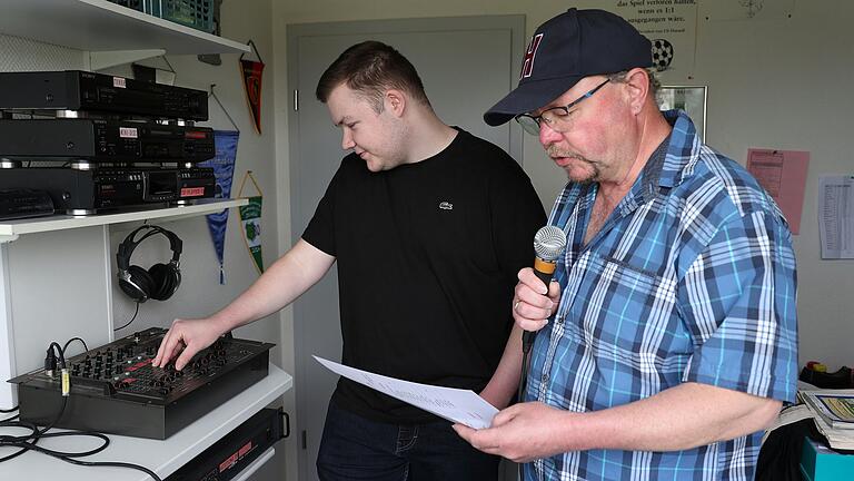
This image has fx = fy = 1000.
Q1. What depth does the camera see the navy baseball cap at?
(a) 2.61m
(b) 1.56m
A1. (b)

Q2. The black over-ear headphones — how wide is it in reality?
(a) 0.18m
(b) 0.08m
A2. (a)

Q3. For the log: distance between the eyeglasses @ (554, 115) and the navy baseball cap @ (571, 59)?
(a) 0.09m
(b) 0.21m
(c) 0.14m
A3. (a)

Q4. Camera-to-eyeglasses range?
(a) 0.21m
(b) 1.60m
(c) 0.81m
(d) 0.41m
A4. (b)

